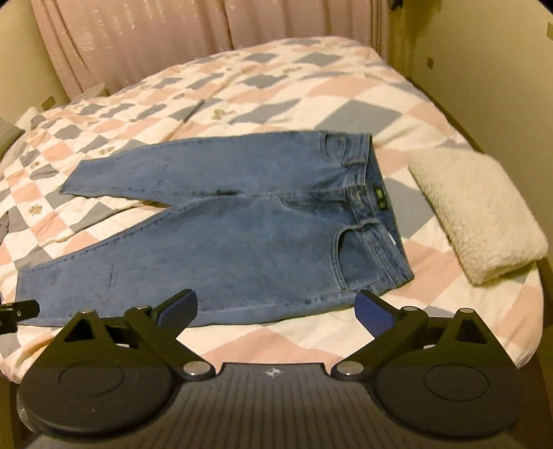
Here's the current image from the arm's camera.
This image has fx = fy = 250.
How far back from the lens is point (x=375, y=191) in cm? 44.7
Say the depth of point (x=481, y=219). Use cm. 32.2
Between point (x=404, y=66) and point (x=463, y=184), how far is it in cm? 199.1
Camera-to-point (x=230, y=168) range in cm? 55.2
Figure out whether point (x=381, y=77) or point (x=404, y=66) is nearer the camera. point (x=381, y=77)
